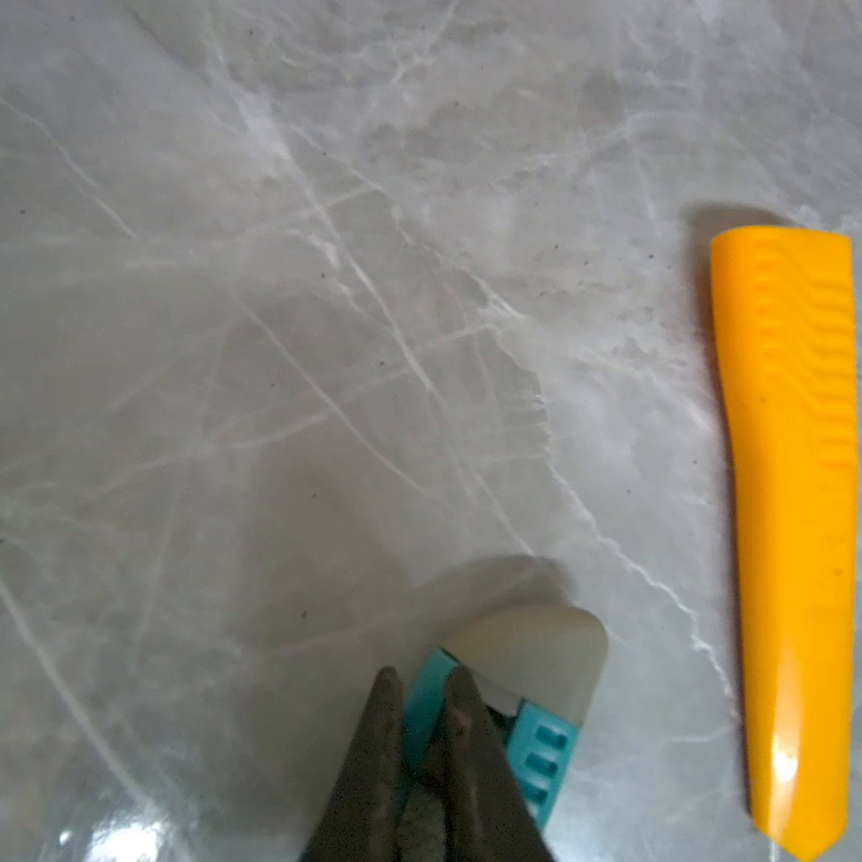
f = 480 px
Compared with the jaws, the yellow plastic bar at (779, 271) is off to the right.
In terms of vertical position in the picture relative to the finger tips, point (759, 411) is further up.
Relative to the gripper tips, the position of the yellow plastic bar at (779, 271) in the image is higher.
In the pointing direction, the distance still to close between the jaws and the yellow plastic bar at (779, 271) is 57 mm.
